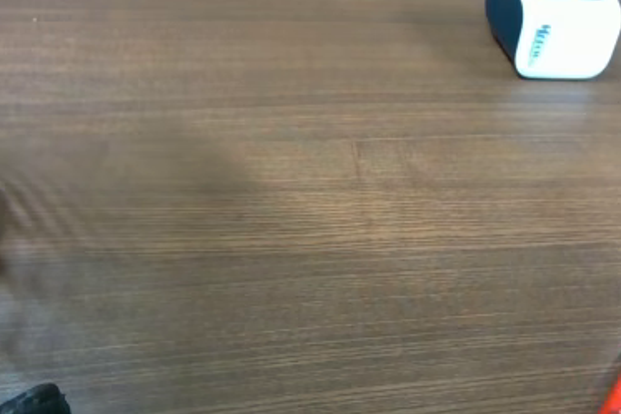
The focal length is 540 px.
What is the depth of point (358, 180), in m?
0.348
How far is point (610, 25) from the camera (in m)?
0.440
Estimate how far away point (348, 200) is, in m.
0.334
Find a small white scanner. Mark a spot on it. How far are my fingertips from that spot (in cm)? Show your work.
Where the fingertips would meet: at (349, 413), depth ≈ 9.5 cm
Small white scanner: at (553, 7), depth ≈ 43.1 cm
Ahead = object depth − fingertip depth = 43.1 − 9.5 = 33.6 cm
Right of the fingertips ≈ 16.0 cm
Down from the fingertips ≈ -20.6 cm
Distance = √(ahead² + right² + down²) = √(33.6² + 16.0² + (-20.6)²) = 42.5 cm
